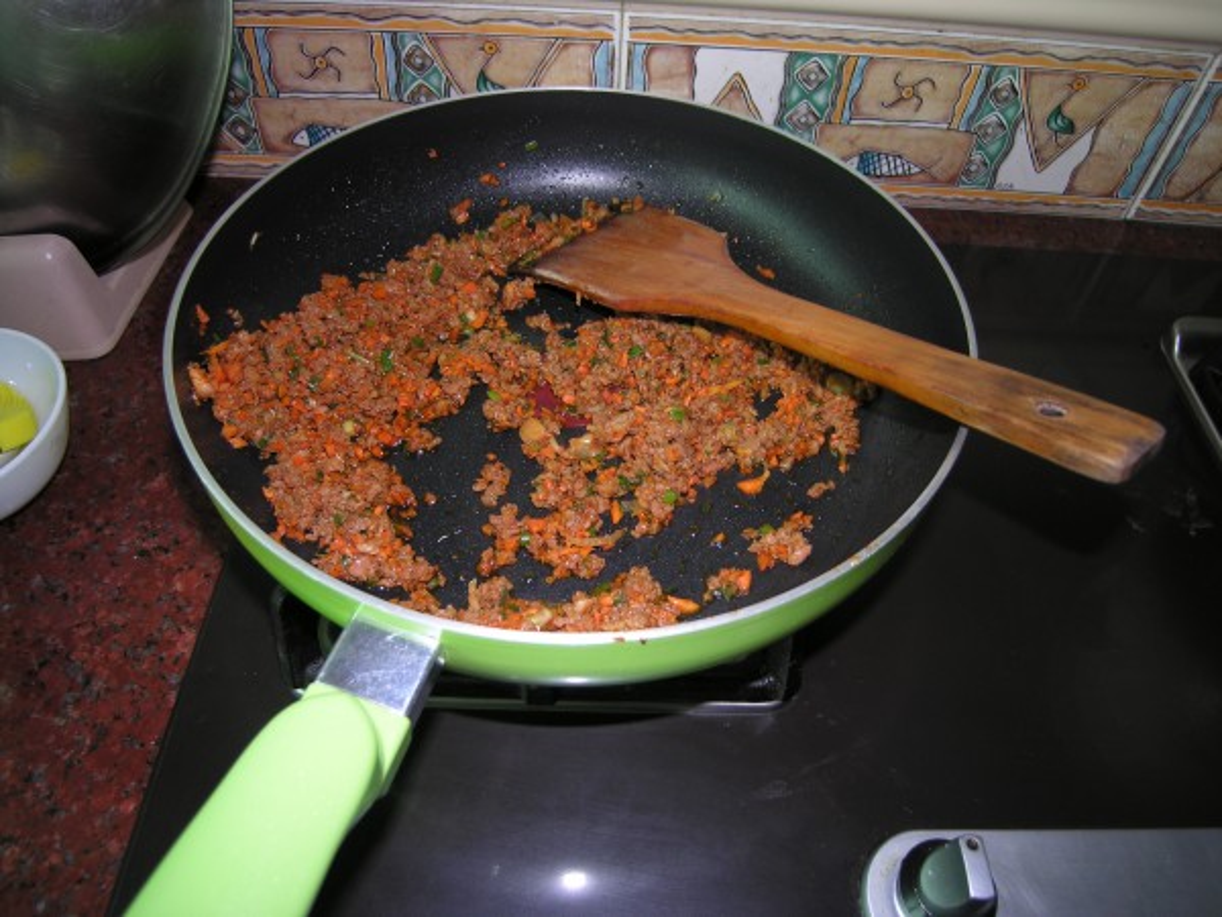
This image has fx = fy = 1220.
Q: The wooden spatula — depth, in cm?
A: 46.8 centimetres.
